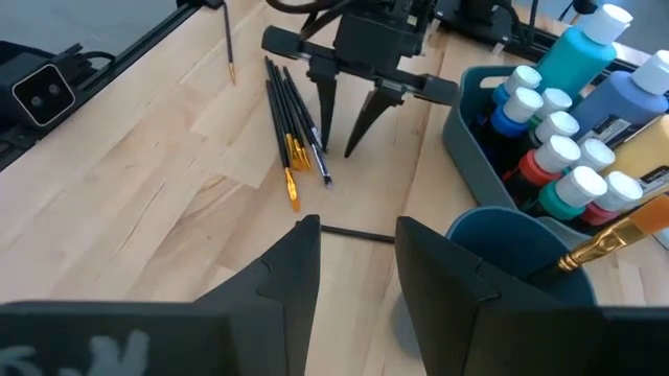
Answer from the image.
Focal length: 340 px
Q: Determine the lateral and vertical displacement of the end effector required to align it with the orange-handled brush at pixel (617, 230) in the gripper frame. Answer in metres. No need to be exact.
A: Right by 0.13 m, down by 0.02 m
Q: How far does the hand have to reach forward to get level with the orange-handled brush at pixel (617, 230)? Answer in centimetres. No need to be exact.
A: Approximately 5 cm
